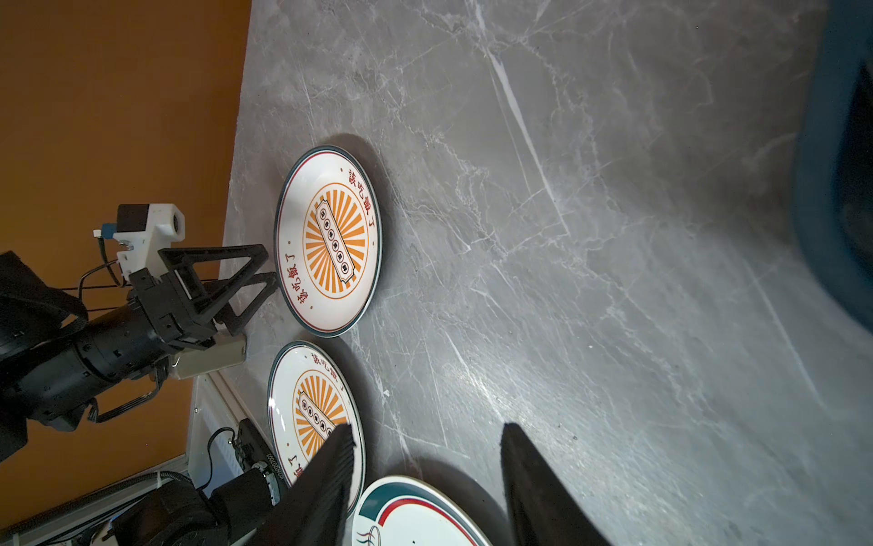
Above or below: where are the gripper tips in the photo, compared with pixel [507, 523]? above
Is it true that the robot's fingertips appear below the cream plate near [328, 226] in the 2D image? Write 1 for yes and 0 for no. 1
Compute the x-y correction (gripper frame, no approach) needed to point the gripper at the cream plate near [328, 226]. 9.9cm to the left / 2.5cm down
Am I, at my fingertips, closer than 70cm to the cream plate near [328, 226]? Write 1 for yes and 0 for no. 1
